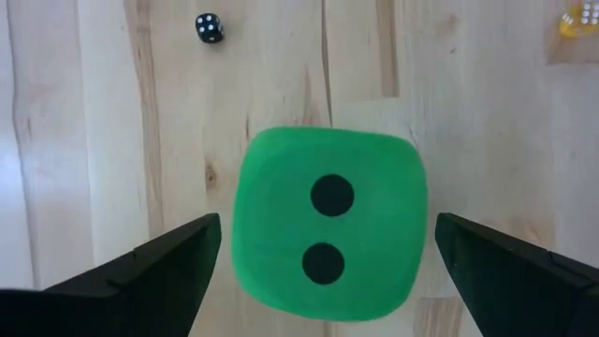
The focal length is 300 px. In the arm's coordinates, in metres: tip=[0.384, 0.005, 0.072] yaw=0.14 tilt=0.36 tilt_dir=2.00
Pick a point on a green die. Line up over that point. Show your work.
Green die: at (329, 216)
Spot straight below the gripper: (330, 220)
Gap right in the picture ≈ -0.001 m
Gap up in the picture ≈ 0.002 m
Picture right, in the arm's axes = (cos(yaw), sin(yaw)) = (cos(0.14), sin(0.14)) = (0.990, 0.140)
Picture up, in the arm's axes = (-sin(yaw), cos(yaw)) = (-0.140, 0.990)
Move = gap right × picture right + gap up × picture up = -0.001 × (0.990, 0.140) + 0.002 × (-0.140, 0.990) = (-0.001, 0.002) m
New position = tip + move = (0.384, 0.005) + (-0.001, 0.002) = (0.383, 0.007) m
Distance to move = √((-0.001)² + 0.002²) = 0.002 m
Lined up already (within 0.02 m)? 0.002 < 0.02, so yes
